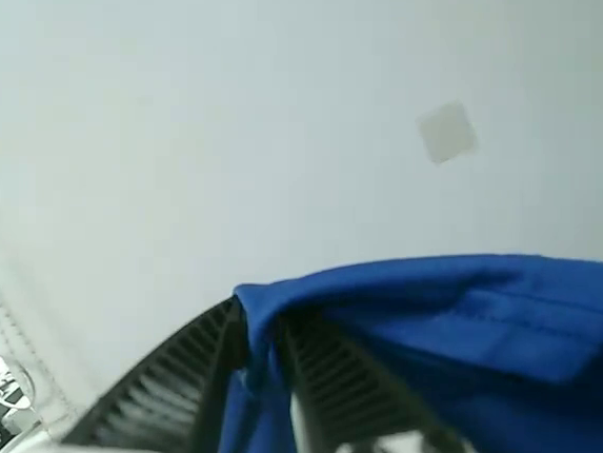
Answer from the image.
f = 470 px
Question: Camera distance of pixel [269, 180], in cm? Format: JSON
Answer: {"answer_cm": 42.3}

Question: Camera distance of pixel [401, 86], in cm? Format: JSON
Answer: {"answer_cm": 39.1}

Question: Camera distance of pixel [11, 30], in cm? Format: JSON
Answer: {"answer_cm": 42.5}

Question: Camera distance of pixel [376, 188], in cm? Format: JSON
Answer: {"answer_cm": 41.0}

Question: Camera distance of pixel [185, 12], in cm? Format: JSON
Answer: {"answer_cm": 40.3}

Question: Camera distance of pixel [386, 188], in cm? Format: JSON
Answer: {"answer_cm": 40.9}

